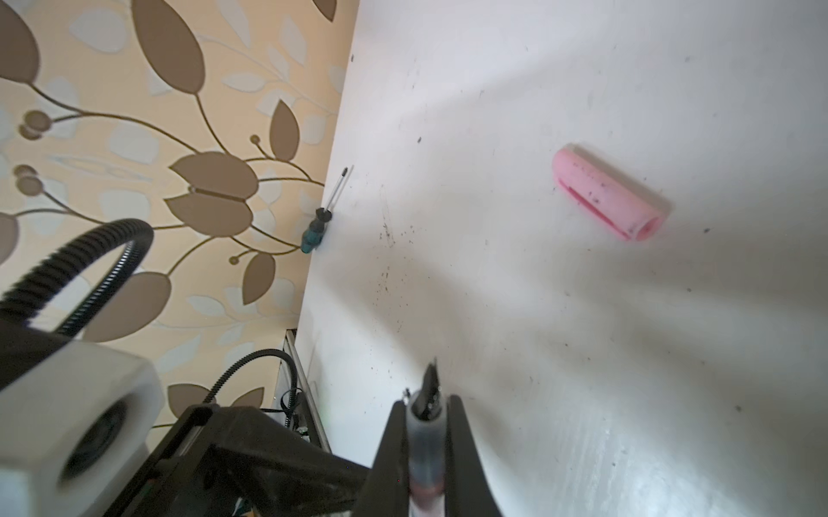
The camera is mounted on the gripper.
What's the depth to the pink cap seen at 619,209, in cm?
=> 12.3 cm
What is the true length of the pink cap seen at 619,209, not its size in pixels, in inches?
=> 2.2 in
